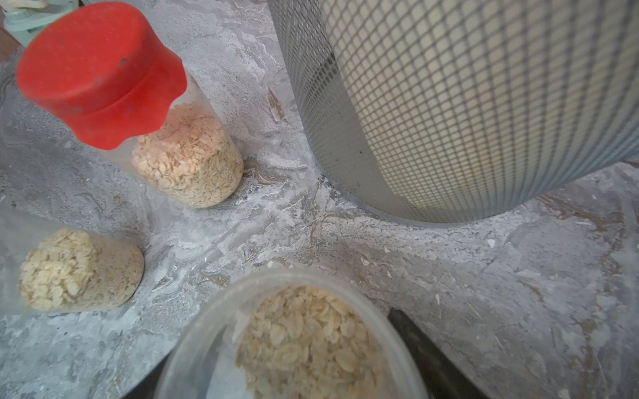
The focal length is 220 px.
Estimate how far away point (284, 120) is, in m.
0.24
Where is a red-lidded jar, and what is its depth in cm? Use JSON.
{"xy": [98, 71], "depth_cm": 10.0}
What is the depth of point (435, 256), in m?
0.17
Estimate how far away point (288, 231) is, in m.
0.20
